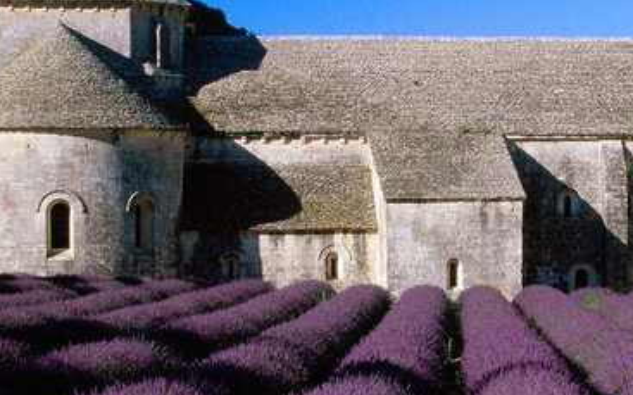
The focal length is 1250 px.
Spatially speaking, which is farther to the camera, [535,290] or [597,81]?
[597,81]

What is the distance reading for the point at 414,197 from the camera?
32.8m

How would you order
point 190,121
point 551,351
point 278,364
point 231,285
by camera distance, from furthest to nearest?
point 190,121
point 231,285
point 551,351
point 278,364

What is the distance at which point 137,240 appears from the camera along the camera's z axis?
32.5m

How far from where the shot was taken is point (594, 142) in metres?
36.6

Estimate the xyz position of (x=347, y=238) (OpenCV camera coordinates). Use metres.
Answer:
(0.85, 1.13, 34.26)

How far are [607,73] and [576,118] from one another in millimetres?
2969

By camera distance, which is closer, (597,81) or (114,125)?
(114,125)

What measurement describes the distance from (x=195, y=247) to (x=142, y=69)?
5.71 meters

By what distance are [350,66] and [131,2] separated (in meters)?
7.12

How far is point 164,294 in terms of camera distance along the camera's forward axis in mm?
25761

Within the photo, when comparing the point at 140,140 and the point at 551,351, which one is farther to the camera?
the point at 140,140

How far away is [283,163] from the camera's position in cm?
3603

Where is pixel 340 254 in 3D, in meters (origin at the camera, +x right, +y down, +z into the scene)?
(0.66, 1.56, 34.24)

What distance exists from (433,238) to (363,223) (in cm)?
226

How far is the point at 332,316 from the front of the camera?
19.2m

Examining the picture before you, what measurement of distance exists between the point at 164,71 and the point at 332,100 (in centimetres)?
498

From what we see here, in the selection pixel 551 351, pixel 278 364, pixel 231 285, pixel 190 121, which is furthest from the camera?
pixel 190 121

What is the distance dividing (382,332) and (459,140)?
1923cm

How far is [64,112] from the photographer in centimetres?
3098

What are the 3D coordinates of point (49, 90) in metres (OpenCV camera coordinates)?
(-6.71, -2.68, 31.67)

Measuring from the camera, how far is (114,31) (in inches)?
1426

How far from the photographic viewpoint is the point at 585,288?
33.9 meters
